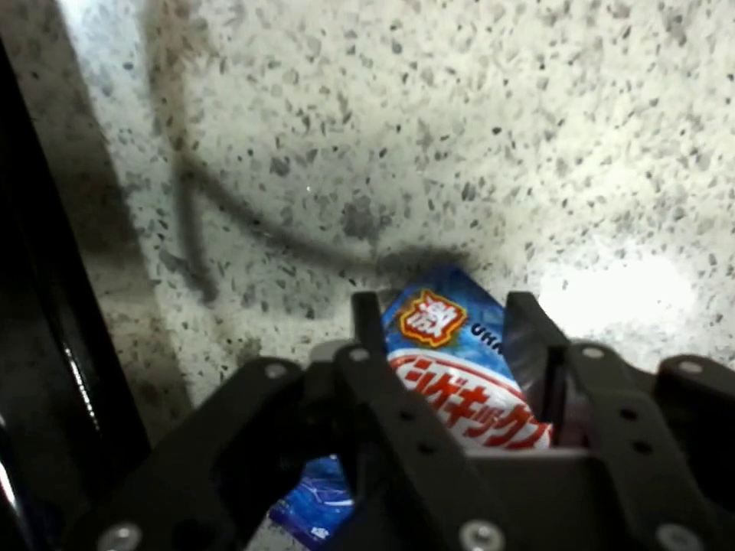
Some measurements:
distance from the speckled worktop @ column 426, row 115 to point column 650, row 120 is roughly 70 millimetres
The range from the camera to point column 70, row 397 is 161 millimetres.
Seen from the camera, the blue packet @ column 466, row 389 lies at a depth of 172 millimetres.
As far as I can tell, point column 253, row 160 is 170 millimetres from the camera.
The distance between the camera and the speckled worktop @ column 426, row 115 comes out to 171 millimetres.
